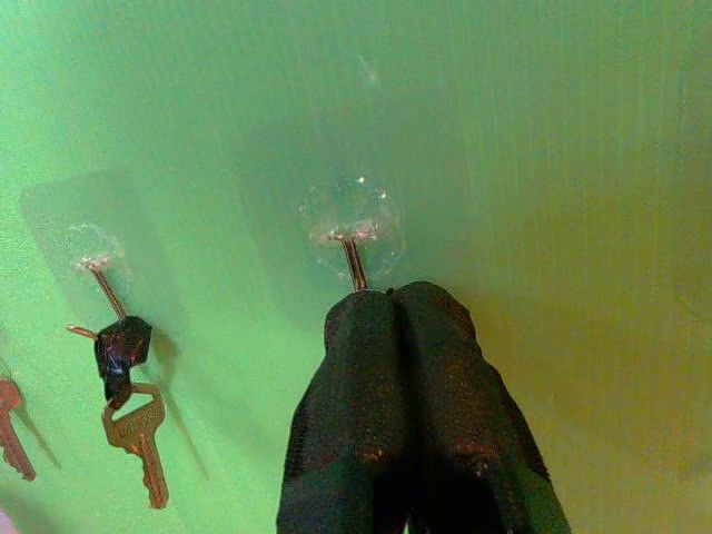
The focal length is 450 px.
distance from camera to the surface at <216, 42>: 95 millimeters
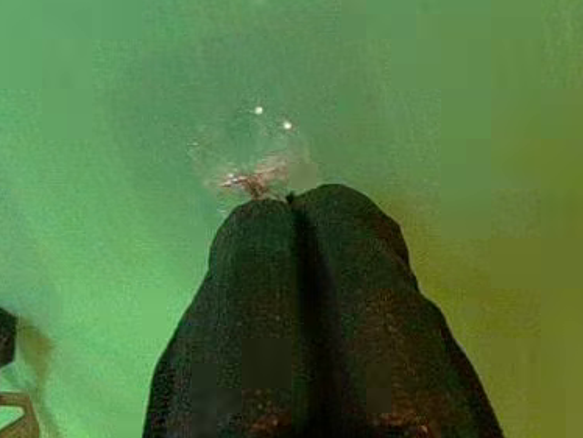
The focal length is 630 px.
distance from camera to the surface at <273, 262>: 77 millimeters
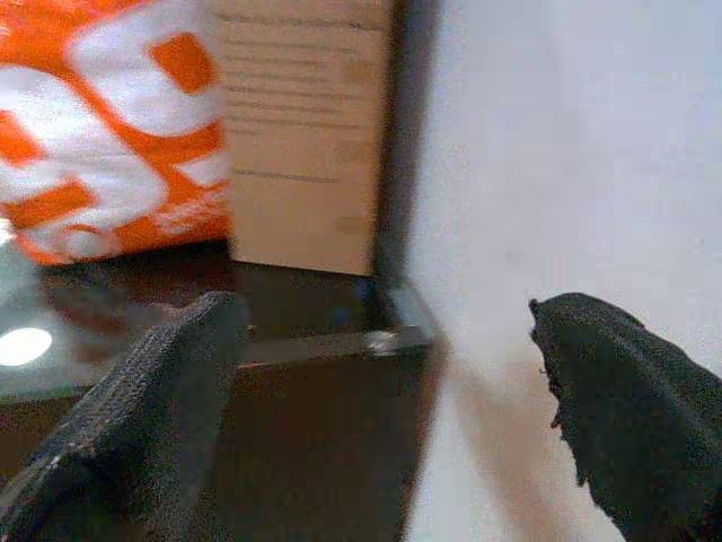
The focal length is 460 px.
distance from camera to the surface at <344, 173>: 487 millimeters
